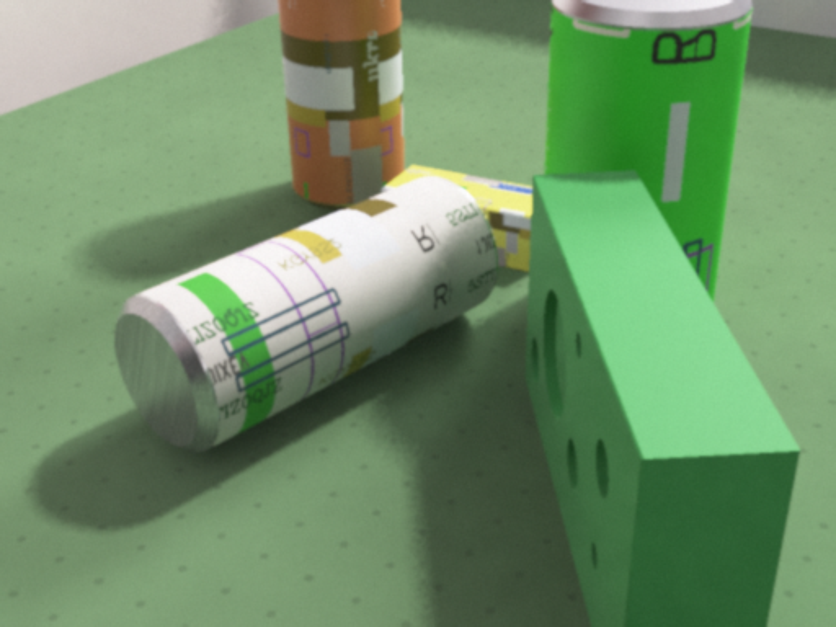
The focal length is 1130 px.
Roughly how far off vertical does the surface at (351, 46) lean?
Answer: 0 degrees
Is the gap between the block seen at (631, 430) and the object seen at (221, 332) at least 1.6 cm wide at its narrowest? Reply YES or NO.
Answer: YES
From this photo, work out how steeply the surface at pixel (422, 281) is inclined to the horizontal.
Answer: 73 degrees
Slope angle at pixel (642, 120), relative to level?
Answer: 90 degrees
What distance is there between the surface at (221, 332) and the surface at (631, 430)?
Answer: 14.4 cm
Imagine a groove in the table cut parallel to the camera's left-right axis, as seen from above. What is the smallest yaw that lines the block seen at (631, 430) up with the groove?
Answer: 86 degrees
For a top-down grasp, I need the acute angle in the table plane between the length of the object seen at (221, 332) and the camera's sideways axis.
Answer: 45 degrees
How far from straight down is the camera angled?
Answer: 60 degrees
